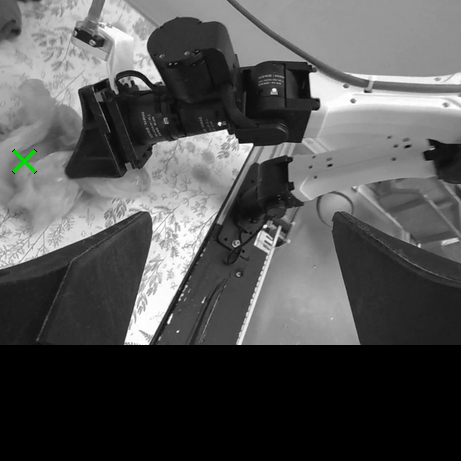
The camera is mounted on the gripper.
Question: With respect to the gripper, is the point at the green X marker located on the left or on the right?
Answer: left

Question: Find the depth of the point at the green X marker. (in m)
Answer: 0.37

